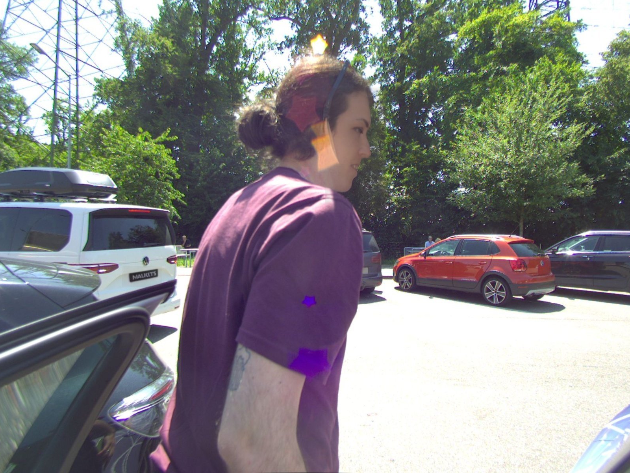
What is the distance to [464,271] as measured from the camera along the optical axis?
29.2ft

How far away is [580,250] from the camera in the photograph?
9.39 metres

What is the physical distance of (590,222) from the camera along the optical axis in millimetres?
20252

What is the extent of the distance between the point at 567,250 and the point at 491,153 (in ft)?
28.9

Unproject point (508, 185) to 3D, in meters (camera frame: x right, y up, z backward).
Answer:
(8.67, 2.05, -16.17)

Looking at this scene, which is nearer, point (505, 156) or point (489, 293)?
point (489, 293)

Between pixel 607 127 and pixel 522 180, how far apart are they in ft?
31.0

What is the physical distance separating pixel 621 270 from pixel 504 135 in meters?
10.8

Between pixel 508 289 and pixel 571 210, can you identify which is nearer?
pixel 508 289

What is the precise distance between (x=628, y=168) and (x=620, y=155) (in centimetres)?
76

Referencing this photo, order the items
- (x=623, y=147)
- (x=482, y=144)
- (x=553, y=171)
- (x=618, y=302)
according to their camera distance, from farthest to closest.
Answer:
(x=623, y=147), (x=482, y=144), (x=553, y=171), (x=618, y=302)

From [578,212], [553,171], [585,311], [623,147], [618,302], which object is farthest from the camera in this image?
[623,147]

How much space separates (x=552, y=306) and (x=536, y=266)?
84 centimetres

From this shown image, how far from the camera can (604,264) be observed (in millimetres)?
9032

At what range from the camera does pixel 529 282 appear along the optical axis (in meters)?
7.88

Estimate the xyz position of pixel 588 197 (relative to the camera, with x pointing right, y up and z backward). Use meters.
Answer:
(14.33, 1.88, -19.26)

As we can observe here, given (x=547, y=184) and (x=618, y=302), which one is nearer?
(x=618, y=302)

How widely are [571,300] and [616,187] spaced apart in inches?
585

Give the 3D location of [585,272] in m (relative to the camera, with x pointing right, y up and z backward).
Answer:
(6.84, -0.83, -9.32)

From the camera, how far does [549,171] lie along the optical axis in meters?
15.5

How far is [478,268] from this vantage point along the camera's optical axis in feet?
28.3

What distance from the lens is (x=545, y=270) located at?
8189mm

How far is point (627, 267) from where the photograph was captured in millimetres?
8696
